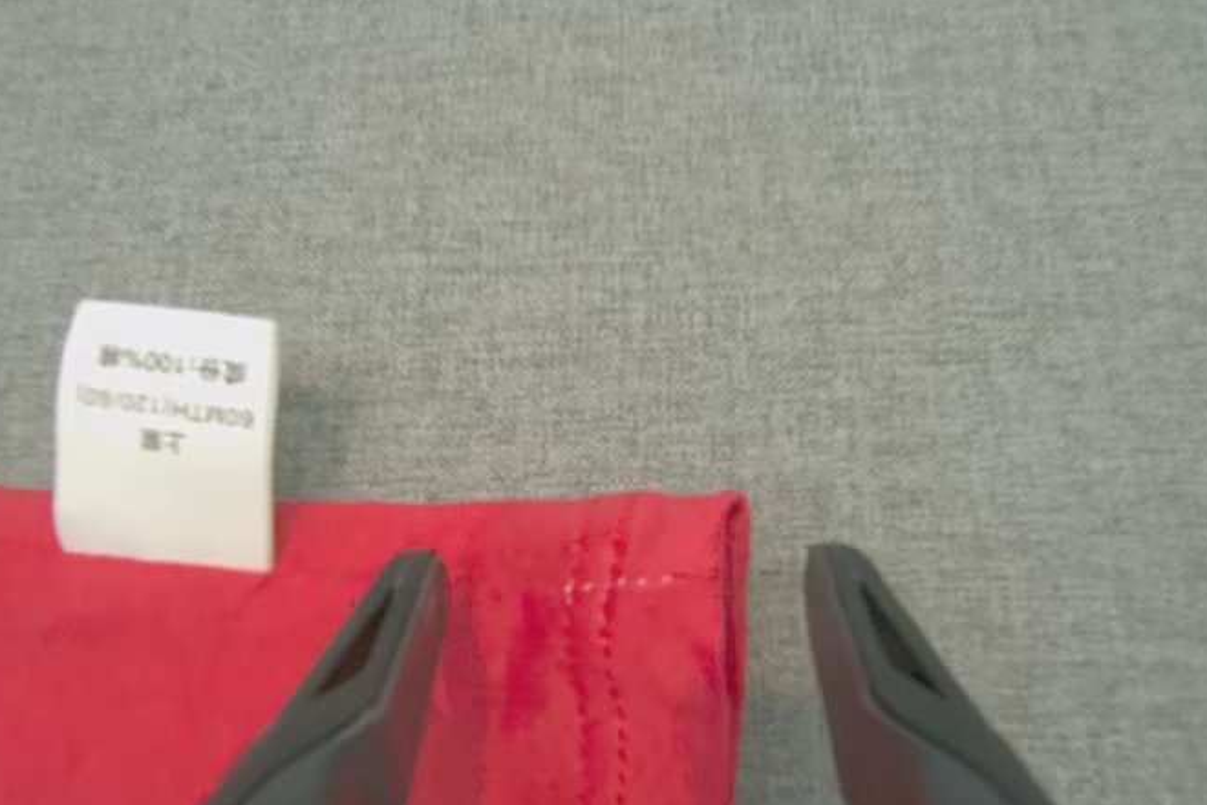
The real width of the white care label is roughly 2.6 cm.
The white care label sits 10.3 cm from the camera.
